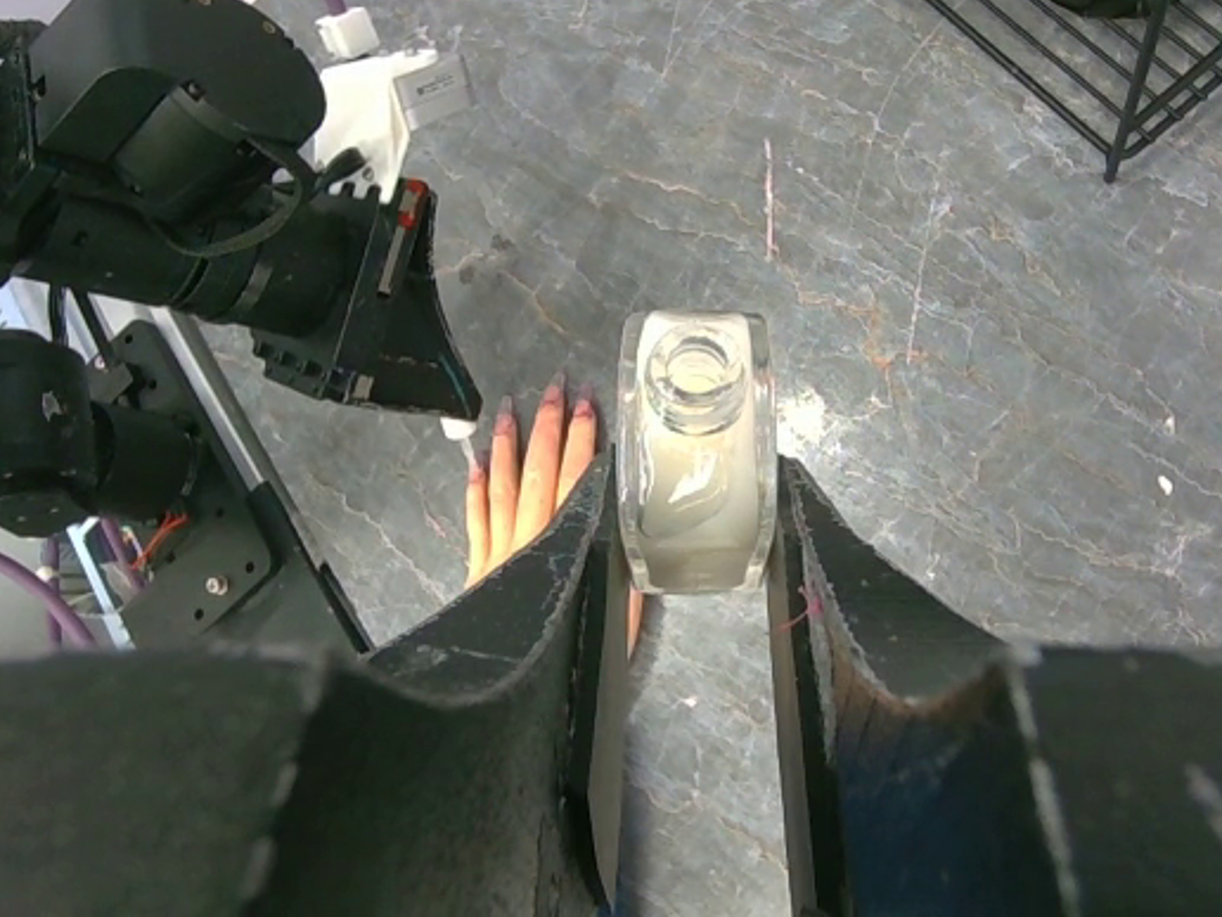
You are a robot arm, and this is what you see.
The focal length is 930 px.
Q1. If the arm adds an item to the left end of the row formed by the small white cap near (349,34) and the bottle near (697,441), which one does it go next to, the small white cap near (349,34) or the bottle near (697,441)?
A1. the small white cap

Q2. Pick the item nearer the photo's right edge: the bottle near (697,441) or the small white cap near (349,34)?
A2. the bottle

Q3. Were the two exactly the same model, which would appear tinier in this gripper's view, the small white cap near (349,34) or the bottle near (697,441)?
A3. the small white cap

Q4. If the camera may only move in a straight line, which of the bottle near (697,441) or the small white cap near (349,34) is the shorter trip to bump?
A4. the bottle

